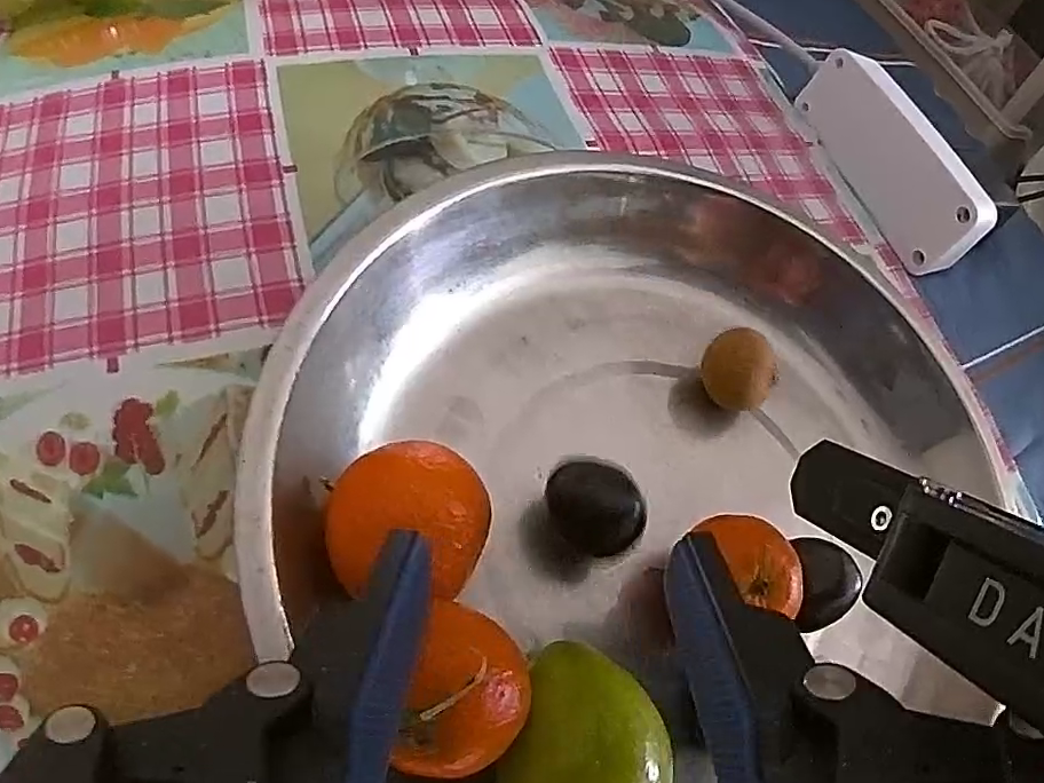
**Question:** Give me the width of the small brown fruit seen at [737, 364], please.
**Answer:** Maybe 2.4 cm.

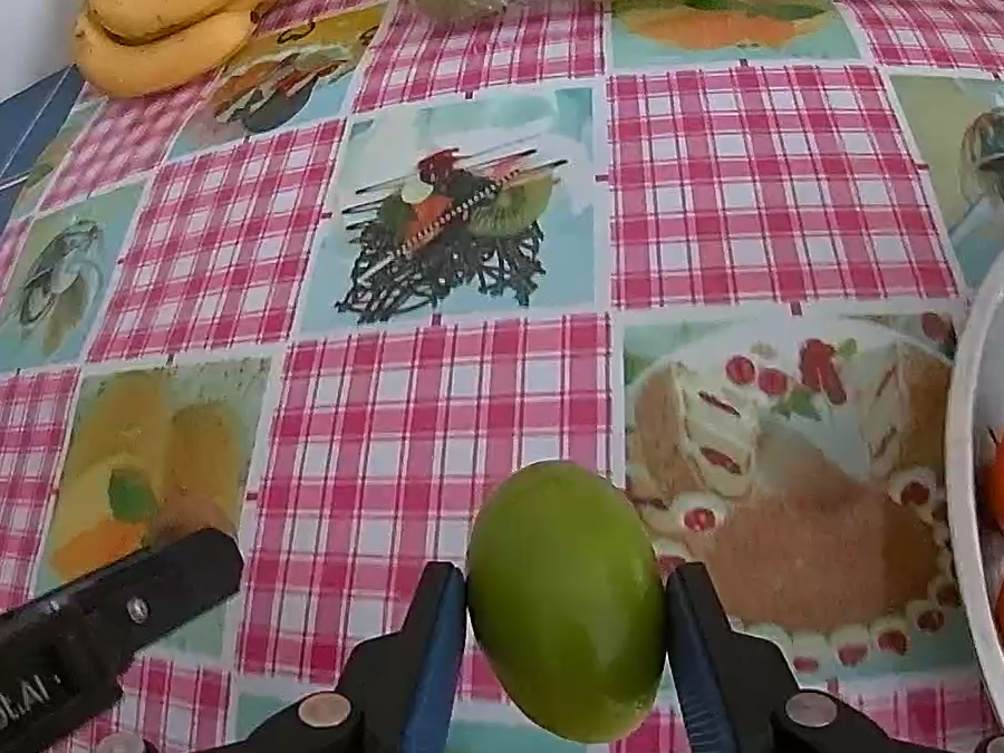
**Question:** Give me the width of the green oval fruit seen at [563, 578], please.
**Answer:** Maybe 3.2 cm.

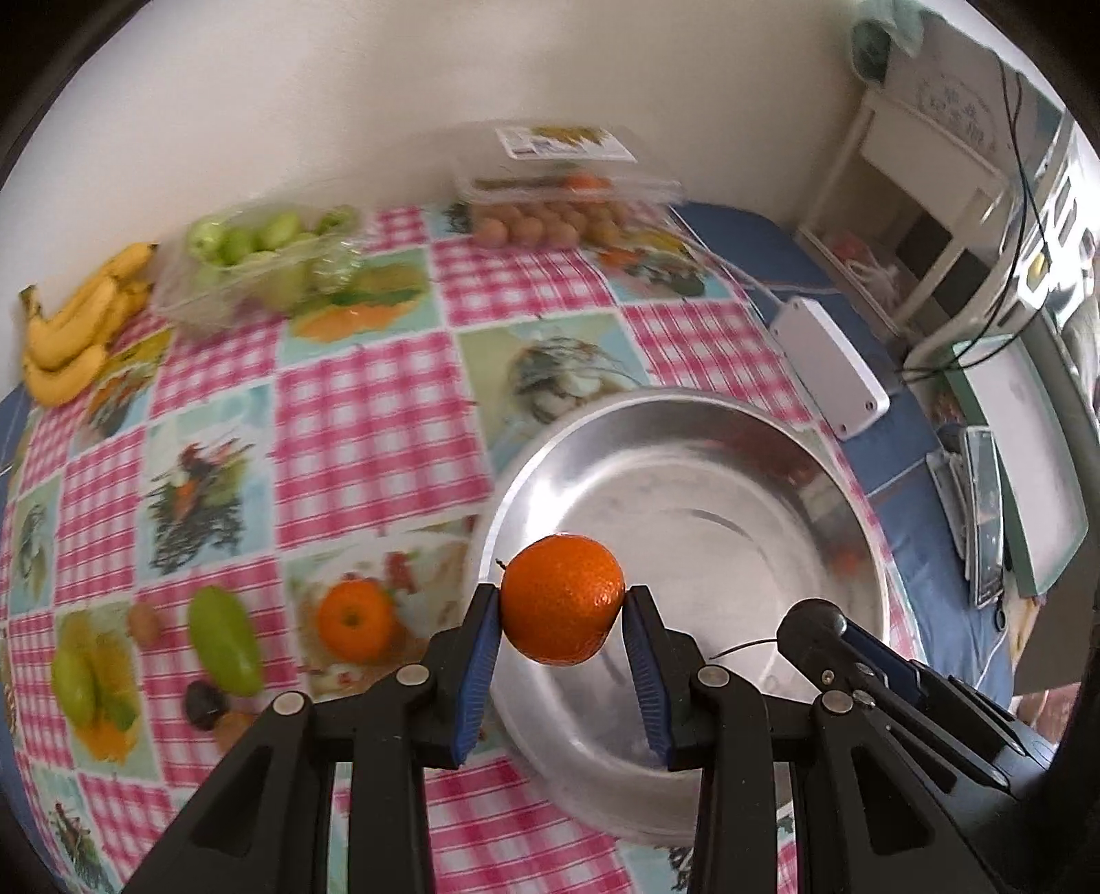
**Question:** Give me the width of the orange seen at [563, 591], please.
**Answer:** Maybe 3.3 cm.

